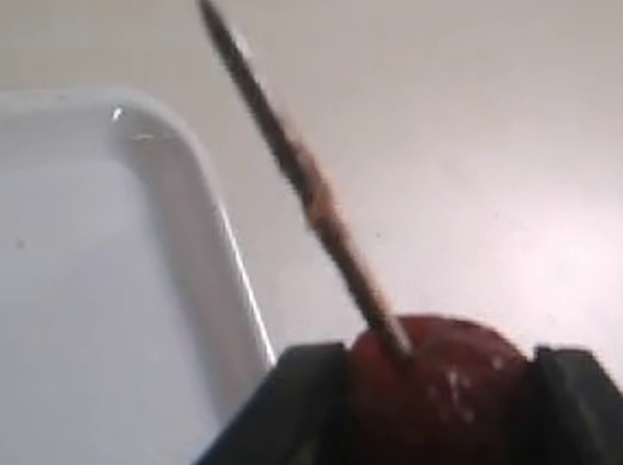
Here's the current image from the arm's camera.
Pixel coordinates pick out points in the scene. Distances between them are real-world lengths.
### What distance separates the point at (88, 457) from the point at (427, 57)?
Just about 23.0 centimetres.

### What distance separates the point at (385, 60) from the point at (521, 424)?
Just about 32.9 centimetres.

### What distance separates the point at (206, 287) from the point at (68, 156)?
Just about 5.5 centimetres.

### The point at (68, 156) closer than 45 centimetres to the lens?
yes

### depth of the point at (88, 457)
Roughly 29.0 centimetres.

